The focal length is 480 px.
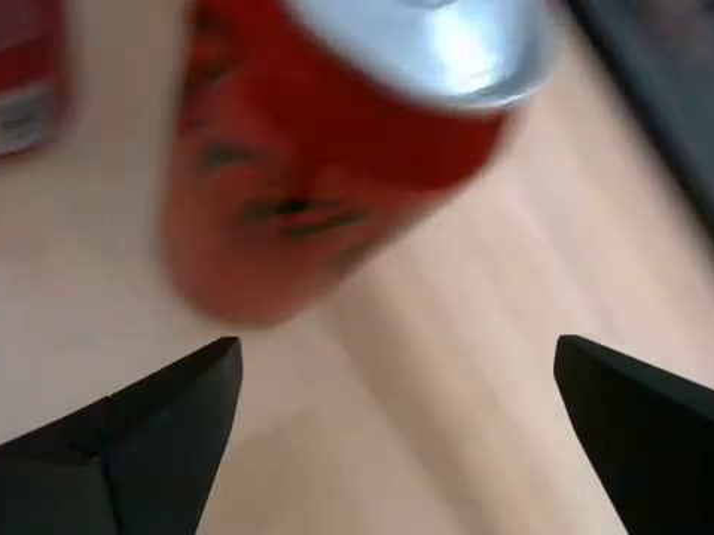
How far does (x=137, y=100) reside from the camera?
181 millimetres

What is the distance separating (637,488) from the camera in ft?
0.259

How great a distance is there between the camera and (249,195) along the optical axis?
10.1cm

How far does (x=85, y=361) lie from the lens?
144mm

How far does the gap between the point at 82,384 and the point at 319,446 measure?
7.8 cm

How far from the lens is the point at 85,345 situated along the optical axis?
14.6 centimetres

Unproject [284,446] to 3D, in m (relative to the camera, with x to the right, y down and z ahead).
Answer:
(-0.025, 0.061, 0.162)

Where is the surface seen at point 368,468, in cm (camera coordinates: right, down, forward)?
(0.4, 7.3, 17.2)

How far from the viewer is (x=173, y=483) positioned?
0.245 feet

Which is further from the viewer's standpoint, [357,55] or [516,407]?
[516,407]

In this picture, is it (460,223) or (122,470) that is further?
(460,223)

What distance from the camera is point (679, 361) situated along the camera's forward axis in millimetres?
278

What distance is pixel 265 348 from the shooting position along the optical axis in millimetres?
170

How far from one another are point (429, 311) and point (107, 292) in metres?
0.125

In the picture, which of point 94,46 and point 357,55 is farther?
point 94,46

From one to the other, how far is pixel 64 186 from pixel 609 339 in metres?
0.261

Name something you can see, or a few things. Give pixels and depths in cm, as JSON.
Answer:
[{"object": "red can", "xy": [320, 165], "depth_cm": 8.6}]

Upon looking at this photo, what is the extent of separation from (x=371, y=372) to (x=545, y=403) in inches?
3.60
